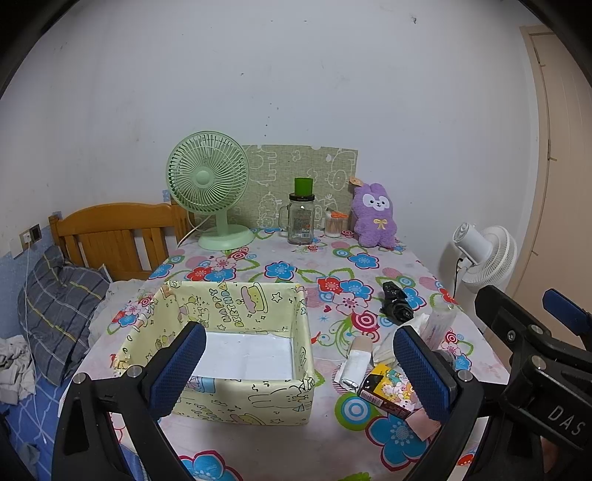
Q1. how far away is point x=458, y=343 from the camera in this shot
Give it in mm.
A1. 306 mm

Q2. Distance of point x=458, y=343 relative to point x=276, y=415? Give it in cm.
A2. 32.5 cm

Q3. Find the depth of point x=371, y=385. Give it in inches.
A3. 9.3 in

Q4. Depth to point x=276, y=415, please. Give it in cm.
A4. 18.5 cm

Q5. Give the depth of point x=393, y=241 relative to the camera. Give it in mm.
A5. 663 mm

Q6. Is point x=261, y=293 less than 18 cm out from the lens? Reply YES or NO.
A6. NO

